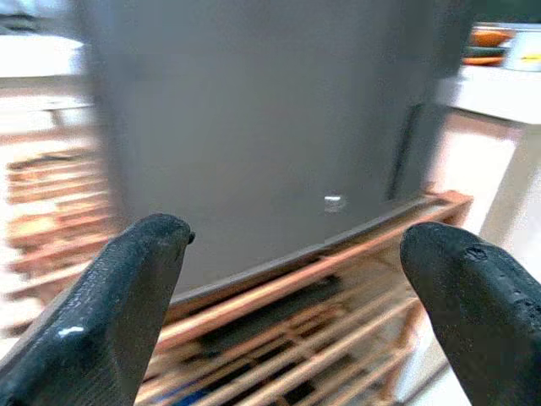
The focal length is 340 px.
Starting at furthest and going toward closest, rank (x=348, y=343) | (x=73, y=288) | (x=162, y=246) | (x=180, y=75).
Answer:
(x=348, y=343)
(x=180, y=75)
(x=162, y=246)
(x=73, y=288)

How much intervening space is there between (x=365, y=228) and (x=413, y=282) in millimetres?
317

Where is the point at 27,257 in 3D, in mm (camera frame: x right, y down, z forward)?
(-246, 59, 342)

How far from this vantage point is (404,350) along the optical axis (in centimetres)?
69.2

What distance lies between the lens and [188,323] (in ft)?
0.928

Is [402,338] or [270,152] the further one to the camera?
[402,338]

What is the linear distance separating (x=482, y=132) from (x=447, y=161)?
6.6 cm

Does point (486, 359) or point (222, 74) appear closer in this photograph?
point (486, 359)

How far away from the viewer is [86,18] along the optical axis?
0.182 metres

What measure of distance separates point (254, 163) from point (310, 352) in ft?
1.063

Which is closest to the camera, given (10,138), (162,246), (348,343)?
(162,246)

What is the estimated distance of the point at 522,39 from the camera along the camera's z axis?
759 millimetres

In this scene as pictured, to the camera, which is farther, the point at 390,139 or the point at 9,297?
the point at 390,139

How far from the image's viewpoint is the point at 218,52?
0.222m

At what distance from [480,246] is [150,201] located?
0.696 ft

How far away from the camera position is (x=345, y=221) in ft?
1.260

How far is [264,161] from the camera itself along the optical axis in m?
0.280

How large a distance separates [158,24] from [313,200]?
0.671 ft

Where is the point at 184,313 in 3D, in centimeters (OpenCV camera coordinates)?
(-7.5, 9.9, 29.4)

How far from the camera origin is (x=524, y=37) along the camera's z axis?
0.757 m

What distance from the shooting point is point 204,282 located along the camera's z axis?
303 millimetres

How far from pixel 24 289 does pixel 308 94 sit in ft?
0.997

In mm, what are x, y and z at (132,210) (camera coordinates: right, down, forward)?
(-97, 8, 237)
